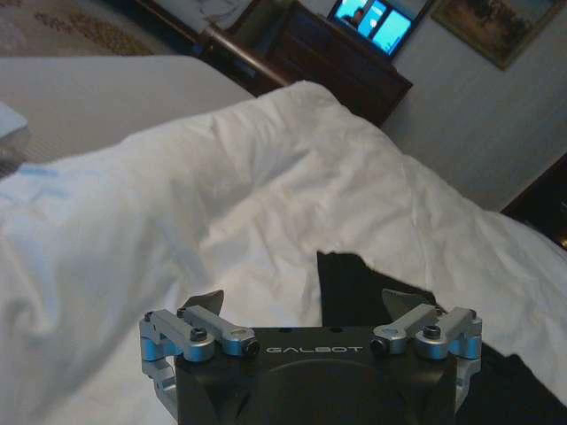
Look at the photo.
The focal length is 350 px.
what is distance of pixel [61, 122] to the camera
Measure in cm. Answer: Roughly 65.8 centimeters
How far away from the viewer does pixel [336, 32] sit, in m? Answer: Roughly 2.670 meters
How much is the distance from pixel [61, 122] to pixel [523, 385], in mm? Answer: Roughly 879 millimeters
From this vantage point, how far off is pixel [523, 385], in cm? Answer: Roughly 48.5 centimeters
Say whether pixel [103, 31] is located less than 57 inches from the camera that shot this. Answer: Nope
